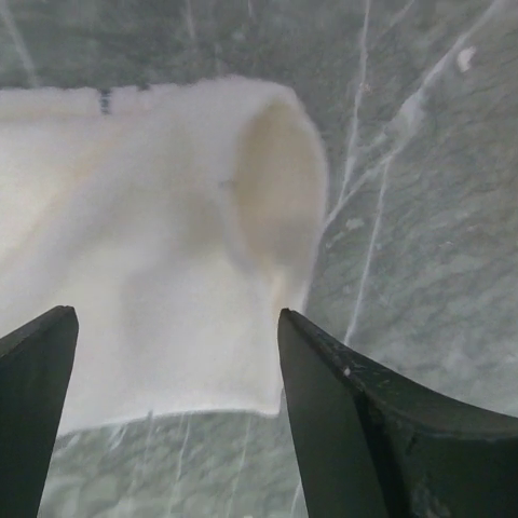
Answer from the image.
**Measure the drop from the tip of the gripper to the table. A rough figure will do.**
approximately 64 millimetres

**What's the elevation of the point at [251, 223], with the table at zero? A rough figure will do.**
approximately 0 millimetres

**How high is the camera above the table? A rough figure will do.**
approximately 199 millimetres

